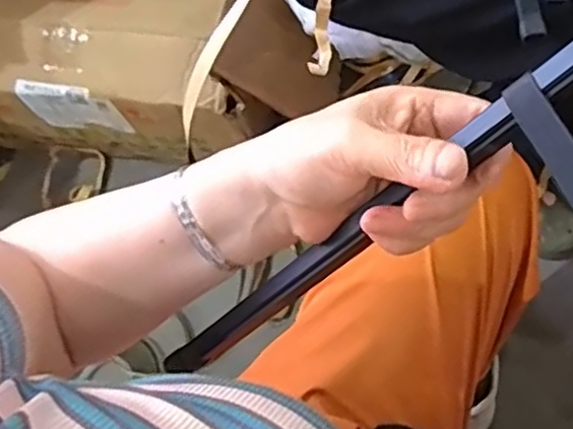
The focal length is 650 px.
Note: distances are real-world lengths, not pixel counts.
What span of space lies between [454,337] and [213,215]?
0.890 ft

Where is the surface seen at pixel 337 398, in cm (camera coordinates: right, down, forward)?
(4.3, 13.5, 50.6)

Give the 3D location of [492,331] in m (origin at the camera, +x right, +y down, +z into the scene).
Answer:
(0.176, 0.099, 0.541)

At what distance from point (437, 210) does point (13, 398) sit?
166 millimetres

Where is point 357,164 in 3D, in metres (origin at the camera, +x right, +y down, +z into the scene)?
(0.029, -0.020, 0.260)

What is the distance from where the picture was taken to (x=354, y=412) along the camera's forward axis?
0.51 meters

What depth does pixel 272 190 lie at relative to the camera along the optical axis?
0.982 ft

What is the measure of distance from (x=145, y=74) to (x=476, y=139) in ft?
2.35

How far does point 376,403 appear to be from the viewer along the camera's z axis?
507 millimetres

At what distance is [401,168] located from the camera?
25.2 cm

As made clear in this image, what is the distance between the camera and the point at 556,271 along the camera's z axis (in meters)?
0.90

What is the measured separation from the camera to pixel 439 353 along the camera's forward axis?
507 mm

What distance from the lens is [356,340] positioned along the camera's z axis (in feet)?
1.68

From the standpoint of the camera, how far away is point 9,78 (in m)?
0.95

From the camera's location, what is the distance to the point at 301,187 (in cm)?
28.7

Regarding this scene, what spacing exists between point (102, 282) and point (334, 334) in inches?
8.38
